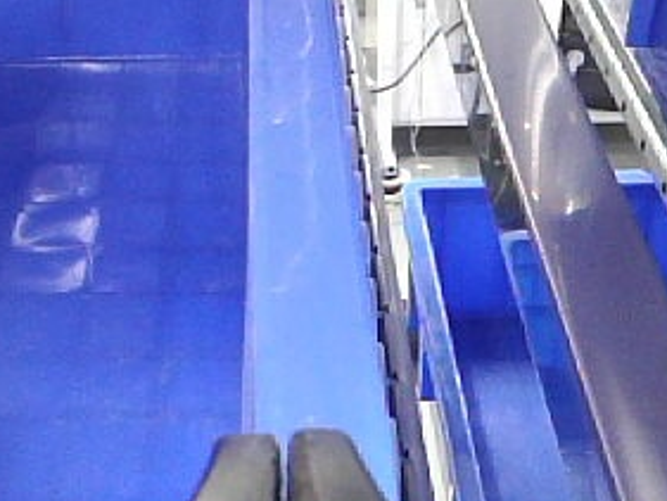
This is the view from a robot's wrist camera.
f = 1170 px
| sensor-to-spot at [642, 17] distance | 54.7 centimeters |
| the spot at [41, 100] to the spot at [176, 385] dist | 20.0 centimeters |
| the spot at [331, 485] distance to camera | 10.3 centimeters |
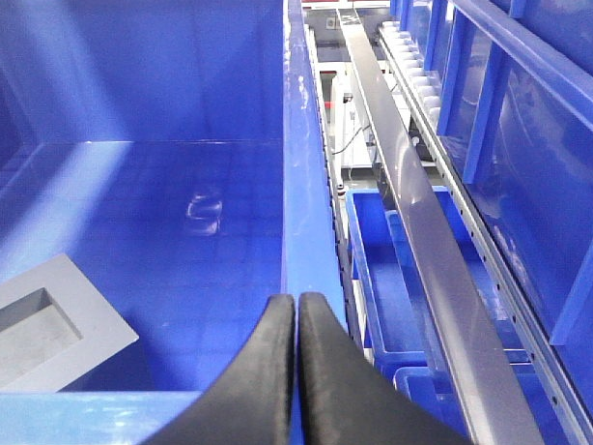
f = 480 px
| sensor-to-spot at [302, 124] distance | 23.4 centimeters |
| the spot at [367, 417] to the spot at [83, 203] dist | 45.8 centimeters |
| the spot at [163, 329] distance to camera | 34.4 centimeters |
